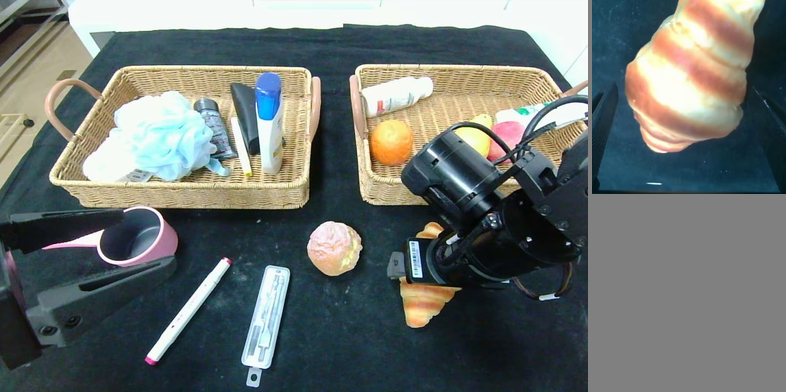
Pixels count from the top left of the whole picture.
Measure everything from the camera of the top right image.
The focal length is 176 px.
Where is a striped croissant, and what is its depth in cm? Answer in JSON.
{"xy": [691, 75], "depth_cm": 8.9}
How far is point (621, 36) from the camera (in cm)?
12.1
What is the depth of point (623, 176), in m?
0.213
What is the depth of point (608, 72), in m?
0.137
